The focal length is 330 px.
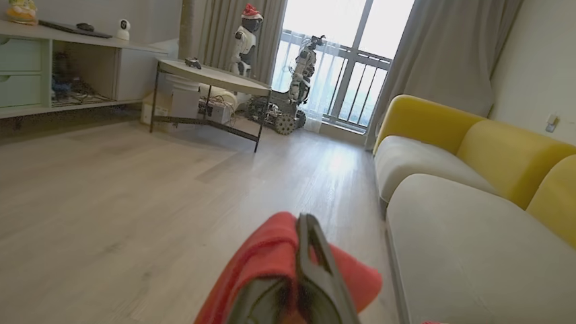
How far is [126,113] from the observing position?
254.8 cm

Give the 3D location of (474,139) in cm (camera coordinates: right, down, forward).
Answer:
(136.2, -16.3, 242.0)

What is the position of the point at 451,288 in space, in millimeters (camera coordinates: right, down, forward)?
(372, 289, 744)

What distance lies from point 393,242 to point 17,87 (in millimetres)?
1748

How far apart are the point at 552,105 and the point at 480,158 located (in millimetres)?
597

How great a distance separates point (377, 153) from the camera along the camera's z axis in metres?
2.708

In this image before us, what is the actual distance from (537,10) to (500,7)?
1.339 ft

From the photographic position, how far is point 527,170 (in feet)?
5.293

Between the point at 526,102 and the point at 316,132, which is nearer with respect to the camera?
the point at 526,102

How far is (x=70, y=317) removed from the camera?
0.772m

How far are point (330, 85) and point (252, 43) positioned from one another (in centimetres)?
110.6

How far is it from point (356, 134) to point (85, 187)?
2934 mm

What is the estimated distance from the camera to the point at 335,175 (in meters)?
2.430

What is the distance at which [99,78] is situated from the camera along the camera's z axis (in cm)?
204.9

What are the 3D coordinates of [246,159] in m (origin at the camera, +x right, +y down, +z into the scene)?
(-0.280, -0.013, 2.252)

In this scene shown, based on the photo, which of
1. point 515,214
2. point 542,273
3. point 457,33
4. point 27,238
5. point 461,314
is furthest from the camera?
point 457,33

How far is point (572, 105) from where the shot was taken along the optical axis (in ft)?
6.470

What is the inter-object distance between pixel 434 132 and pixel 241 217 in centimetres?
193.5

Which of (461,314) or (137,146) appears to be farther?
(137,146)

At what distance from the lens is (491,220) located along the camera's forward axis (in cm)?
112.8

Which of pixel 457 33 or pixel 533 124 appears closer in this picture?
pixel 533 124

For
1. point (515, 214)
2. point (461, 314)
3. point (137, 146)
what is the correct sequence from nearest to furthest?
point (461, 314), point (515, 214), point (137, 146)

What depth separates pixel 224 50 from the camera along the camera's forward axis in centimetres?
354.9
